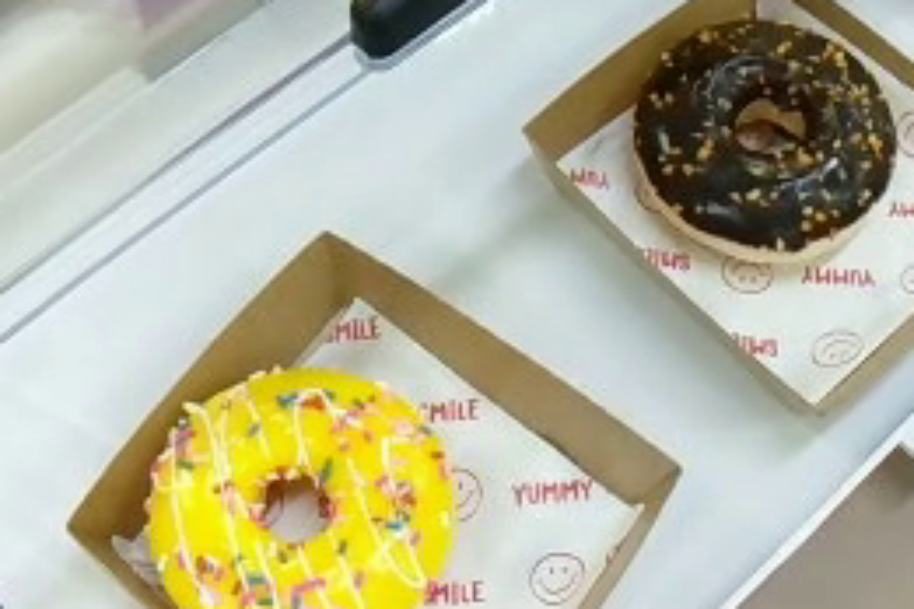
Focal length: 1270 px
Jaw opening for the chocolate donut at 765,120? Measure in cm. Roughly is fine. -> 9 centimetres.
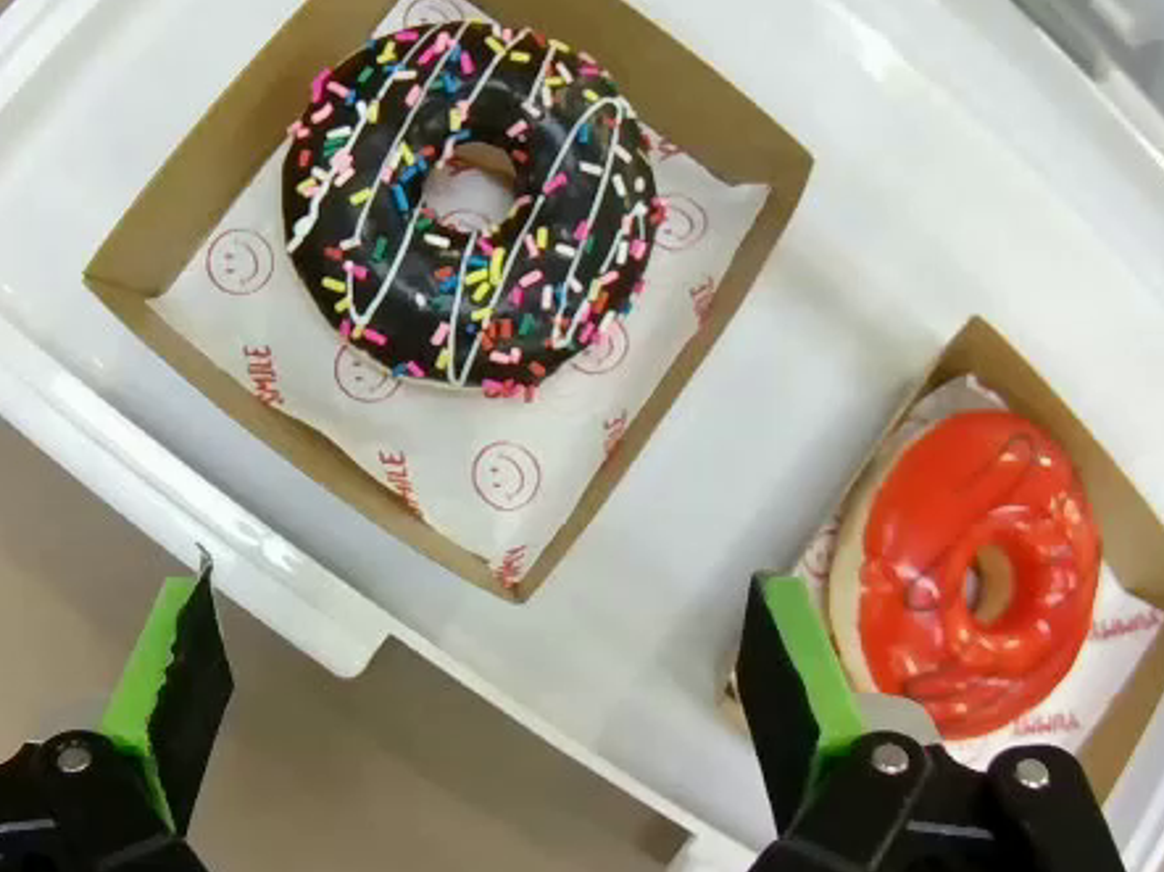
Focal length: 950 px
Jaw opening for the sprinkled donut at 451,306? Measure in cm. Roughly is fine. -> 9 centimetres.
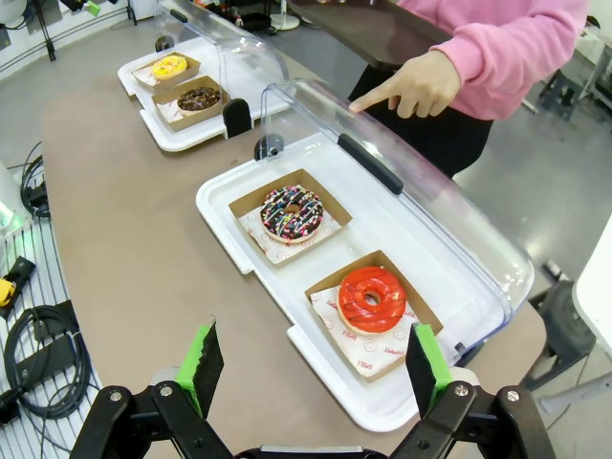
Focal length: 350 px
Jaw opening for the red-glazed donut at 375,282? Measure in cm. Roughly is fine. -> 9 centimetres.
